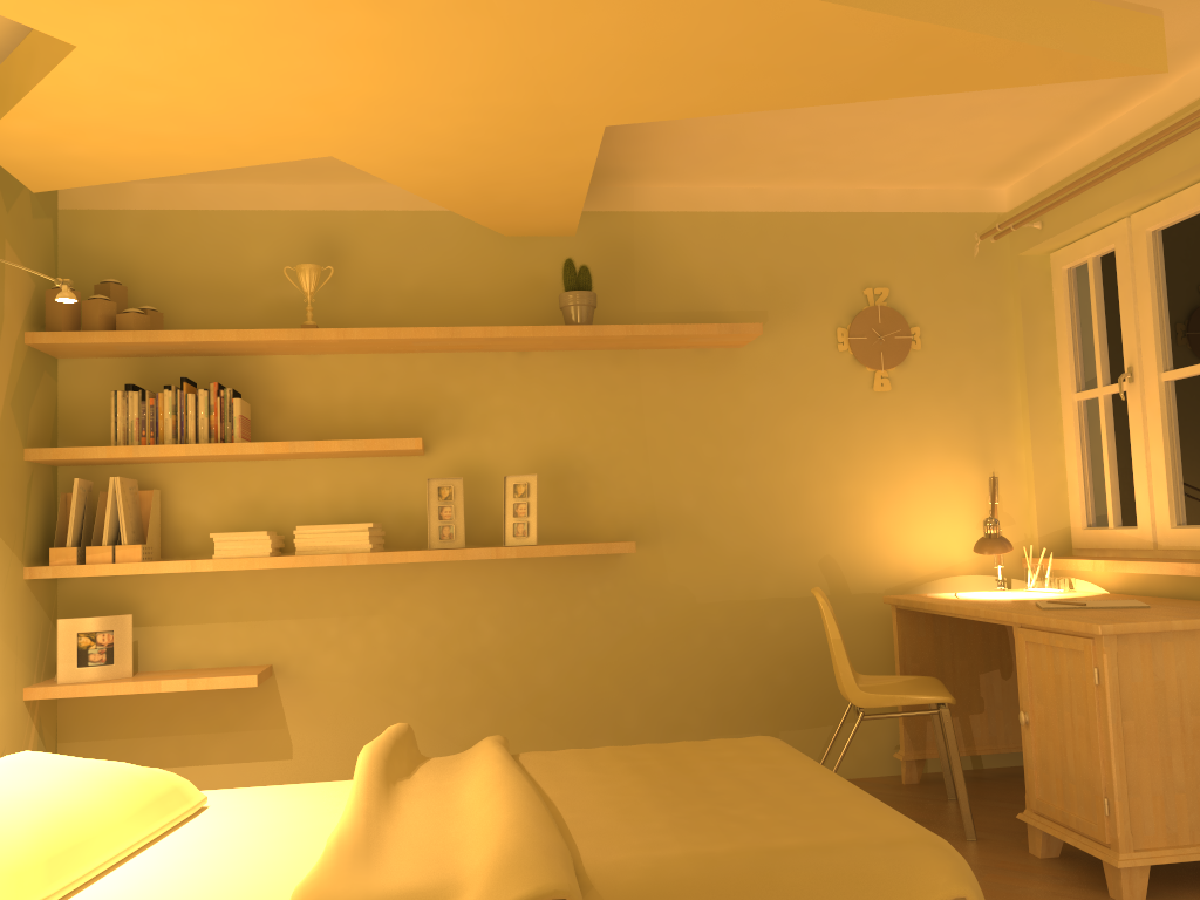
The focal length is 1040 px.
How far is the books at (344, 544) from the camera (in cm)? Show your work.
Opposite edges: (295, 545), (384, 544)
True size ≈ 32.3 cm
Size in the image = √((384 − 295)² + (545 − 544)²) = 89 px
Depth = focal length × true size ÷ size in the image = 1040 × 32.3 ÷ 89 = 377.4 cm
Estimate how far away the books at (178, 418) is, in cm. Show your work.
Opposite edges: (178, 388), (178, 443)
True size ≈ 19.7 cm
Size in the image = 443 − 388 = 55 px
Depth = focal length × true size ÷ size in the image = 1040 × 19.7 ÷ 55 = 372.5 cm
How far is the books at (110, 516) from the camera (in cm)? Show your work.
Opposite edges: (115, 477), (107, 545)
True size ≈ 24.4 cm
Size in the image = √((115 − 107)² + (545 − 477)²) = 68 px
Depth = focal length × true size ÷ size in the image = 1040 × 24.4 ÷ 68 = 373.2 cm
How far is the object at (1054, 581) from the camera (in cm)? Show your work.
Opposite edges: (1024, 581), (1075, 590)
True size ≈ 19.8 cm
Size in the image = √((1075 − 1024)² + (590 − 581)²) = 52 px
Depth = focal length × true size ÷ size in the image = 1040 × 19.8 ÷ 52 = 396.0 cm
